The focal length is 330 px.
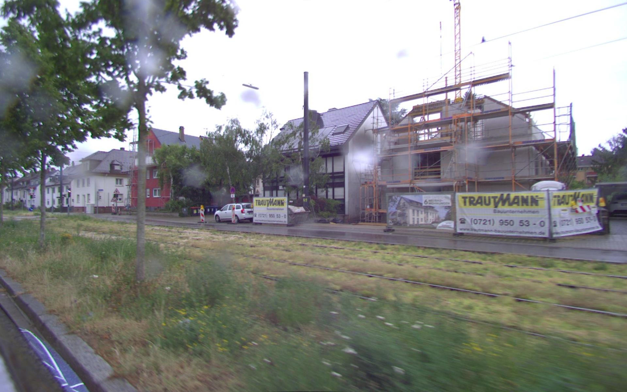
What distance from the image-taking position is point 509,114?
19.2 meters

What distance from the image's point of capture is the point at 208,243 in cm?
1192

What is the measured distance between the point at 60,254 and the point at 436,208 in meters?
14.1

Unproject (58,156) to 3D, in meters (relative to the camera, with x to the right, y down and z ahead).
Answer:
(-6.49, -0.97, 8.45)

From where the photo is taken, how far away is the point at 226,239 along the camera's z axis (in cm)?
1412

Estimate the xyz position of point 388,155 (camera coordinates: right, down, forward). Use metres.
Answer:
(5.76, -2.81, 23.62)

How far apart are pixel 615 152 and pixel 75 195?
105 metres

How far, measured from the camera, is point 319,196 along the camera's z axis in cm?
3080

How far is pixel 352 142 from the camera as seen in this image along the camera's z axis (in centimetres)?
2934

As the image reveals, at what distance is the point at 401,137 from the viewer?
2404cm

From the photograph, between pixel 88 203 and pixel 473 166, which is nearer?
pixel 473 166

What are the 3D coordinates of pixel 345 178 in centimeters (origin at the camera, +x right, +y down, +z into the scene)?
(331, -137, 2878)

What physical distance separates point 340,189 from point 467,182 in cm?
1177

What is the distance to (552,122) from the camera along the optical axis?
728 inches

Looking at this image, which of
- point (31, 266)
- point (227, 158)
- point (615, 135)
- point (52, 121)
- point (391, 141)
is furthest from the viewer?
point (615, 135)

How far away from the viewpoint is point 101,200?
56440 mm

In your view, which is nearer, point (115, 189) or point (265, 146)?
point (265, 146)

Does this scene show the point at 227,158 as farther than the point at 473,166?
Yes

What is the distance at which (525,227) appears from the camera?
12.9 meters

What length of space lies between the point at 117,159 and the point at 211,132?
40910 mm

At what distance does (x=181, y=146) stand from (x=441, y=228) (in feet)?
121

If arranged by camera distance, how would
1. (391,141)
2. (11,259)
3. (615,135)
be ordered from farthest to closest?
(615,135)
(391,141)
(11,259)

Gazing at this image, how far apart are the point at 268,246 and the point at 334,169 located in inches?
733
